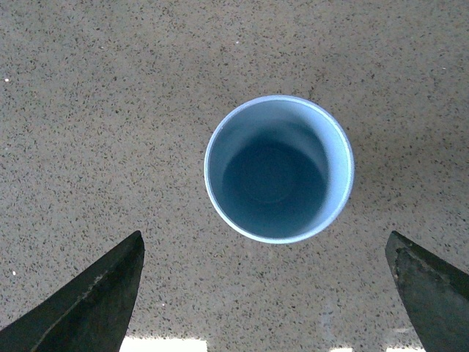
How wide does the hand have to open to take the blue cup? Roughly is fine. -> Approx. 7 centimeters.
